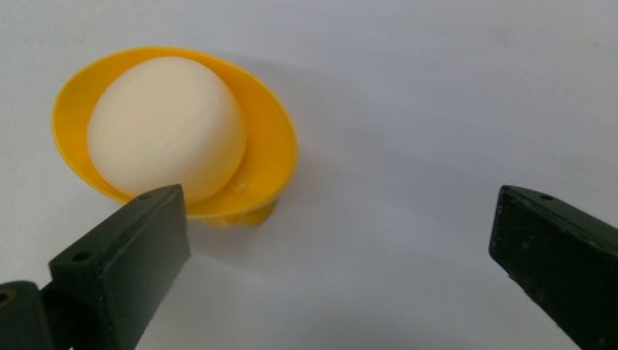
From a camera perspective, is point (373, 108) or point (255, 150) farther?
point (373, 108)

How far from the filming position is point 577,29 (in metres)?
0.176

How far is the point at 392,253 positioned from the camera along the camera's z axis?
15.9 centimetres

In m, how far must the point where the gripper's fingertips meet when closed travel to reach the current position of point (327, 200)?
0.061

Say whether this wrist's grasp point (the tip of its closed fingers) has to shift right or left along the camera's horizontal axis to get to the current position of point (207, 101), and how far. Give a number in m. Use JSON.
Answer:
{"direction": "left", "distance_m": 0.050}

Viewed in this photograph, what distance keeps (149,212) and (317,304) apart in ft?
0.353

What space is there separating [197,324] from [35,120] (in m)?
0.190

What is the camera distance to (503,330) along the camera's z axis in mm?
141

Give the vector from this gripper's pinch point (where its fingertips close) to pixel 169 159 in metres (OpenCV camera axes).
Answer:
(-0.063, -0.012, 0.012)

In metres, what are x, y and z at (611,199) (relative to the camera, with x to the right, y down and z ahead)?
(0.144, 0.012, 0.150)

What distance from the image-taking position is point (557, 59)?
17.4 cm

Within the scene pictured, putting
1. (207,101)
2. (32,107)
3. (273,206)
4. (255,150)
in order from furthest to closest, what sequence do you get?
(32,107) > (273,206) > (255,150) > (207,101)

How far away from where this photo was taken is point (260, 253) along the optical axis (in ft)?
0.560

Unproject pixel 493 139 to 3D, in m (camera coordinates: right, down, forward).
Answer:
(0.098, -0.019, 0.168)

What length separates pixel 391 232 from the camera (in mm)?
162

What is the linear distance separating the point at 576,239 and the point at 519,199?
0.053 ft

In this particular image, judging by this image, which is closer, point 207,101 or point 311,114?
point 207,101

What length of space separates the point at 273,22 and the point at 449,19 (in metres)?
0.113

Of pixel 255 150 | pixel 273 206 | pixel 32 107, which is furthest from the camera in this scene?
pixel 32 107

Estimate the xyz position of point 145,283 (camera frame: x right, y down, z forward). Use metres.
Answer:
(-0.037, 0.025, 0.071)

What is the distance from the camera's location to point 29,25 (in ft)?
0.845

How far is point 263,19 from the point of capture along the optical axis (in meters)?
0.217

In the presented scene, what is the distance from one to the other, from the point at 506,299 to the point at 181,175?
15.4 cm

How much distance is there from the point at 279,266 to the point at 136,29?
205mm

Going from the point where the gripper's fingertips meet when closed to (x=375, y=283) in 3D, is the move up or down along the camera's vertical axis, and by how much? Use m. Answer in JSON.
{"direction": "down", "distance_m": 0.047}

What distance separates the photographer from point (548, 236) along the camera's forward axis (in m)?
0.070

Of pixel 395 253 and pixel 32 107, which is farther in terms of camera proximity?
pixel 32 107
